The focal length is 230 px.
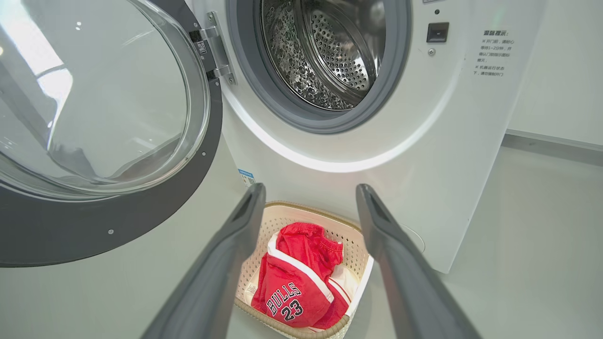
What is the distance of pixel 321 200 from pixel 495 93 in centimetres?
36.6

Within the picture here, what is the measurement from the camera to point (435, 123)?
0.294 metres

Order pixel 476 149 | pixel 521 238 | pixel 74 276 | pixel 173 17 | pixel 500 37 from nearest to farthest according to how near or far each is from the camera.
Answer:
pixel 500 37
pixel 476 149
pixel 173 17
pixel 521 238
pixel 74 276

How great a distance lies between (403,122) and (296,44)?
1.537 feet

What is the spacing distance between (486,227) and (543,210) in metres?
0.168

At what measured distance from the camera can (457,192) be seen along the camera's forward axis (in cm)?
33.3

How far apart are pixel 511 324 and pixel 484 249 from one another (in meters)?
0.158

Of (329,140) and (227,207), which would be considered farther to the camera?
(227,207)

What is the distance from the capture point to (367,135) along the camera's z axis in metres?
0.386

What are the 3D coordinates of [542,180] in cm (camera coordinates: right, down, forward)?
(70.3, 3.5, 64.2)

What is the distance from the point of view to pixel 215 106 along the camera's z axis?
464 millimetres

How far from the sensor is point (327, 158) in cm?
46.6

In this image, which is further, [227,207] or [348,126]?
[227,207]

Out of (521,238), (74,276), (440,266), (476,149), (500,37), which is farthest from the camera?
(74,276)

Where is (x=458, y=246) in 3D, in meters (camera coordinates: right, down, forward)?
(0.271, 0.134, 0.391)

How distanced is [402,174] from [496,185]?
0.497 m

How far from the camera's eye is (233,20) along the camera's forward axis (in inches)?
15.99

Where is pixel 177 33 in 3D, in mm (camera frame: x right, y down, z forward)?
(-202, -222, 378)

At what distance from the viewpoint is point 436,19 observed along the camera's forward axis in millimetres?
247

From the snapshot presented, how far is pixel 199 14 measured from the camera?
0.432 m

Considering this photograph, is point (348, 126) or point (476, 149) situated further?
point (348, 126)

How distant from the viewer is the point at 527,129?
69.7cm

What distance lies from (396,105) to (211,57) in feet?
1.143
